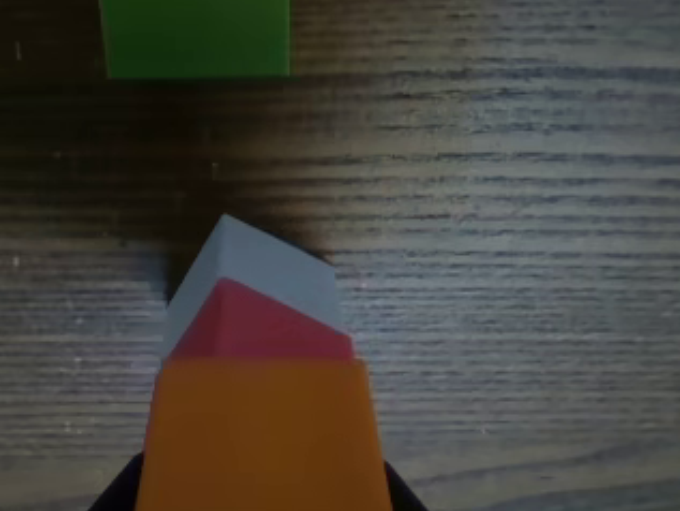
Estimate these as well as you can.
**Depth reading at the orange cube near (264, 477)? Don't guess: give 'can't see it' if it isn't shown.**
0.075 m.

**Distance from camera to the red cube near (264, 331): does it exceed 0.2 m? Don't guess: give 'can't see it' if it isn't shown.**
No.

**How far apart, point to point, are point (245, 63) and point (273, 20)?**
0.007 m.

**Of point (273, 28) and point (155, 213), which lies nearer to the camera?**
Point (273, 28).

